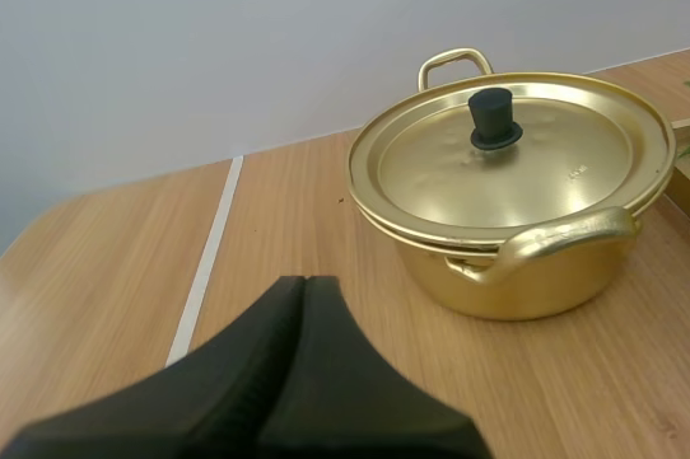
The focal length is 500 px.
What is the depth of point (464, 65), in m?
0.46
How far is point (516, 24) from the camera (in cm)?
44.1
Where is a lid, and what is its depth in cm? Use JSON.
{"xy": [542, 148], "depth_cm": 25.2}
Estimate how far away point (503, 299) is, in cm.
23.8
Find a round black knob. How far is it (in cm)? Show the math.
Position in the image: (497, 130)
Edges: (493, 88), (497, 147)
Size in the image = √((497 - 493)² + (147 - 88)²) = 59 px
True size ≈ 3.1 cm
Distance = focal length × true size / size in the image = 500 × 3.1 / 59 = 26.3 cm
